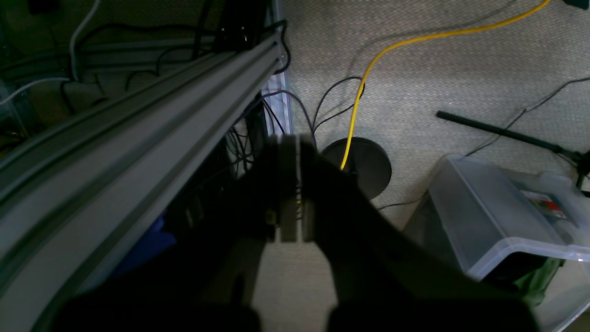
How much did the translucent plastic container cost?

The photo gives no way to tell what the container cost.

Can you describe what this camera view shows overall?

The view looks down on a grey, carpet-like floor with several cables running across it. A long grey metal structure slants along the left side, and a translucent plastic container sits at the lower right. The dark shape of the gripper reaches up from the bottom middle.

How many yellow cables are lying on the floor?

Just one.

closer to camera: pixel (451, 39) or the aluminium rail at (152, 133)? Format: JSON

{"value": "aluminium rail at (152, 133)"}

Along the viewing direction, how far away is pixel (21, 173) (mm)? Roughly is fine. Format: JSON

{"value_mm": 110}

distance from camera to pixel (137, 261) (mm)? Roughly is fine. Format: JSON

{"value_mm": 145}

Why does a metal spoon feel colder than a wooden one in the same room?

Metal conducts heat away from your hand faster than wood does.

